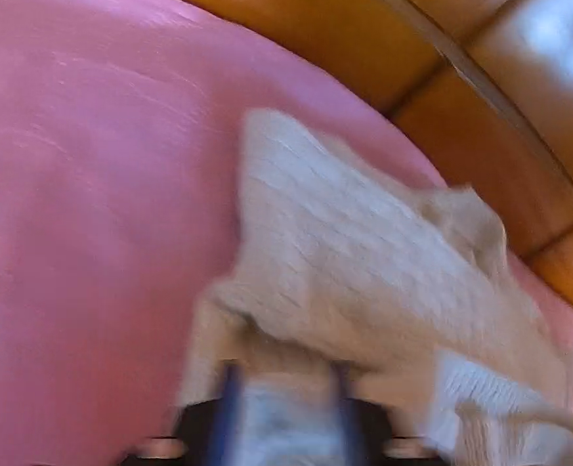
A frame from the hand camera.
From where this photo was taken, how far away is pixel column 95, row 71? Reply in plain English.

Approximately 23.0 centimetres.

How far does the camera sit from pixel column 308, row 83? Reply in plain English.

The depth is 37.2 centimetres.

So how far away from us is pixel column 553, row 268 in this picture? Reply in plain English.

Around 63.4 centimetres.

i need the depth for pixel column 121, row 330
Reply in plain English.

Depth: 16.4 centimetres.

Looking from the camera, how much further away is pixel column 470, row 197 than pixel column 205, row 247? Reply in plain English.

That's about 16.3 centimetres.

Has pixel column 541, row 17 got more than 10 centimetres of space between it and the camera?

yes

